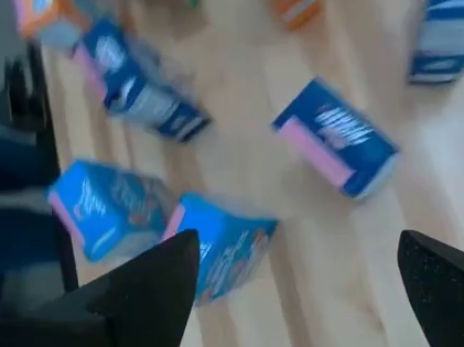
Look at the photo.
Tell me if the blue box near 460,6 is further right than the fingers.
yes
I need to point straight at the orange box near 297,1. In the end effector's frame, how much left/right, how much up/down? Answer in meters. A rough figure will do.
right 0.02 meters, up 0.10 meters
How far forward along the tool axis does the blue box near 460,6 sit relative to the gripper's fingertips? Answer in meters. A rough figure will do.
0.13 meters
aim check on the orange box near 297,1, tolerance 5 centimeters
no
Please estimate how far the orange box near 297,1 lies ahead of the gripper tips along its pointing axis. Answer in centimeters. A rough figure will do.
27 centimeters
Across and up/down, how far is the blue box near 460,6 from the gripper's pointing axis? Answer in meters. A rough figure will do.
right 0.10 meters, up 0.08 meters
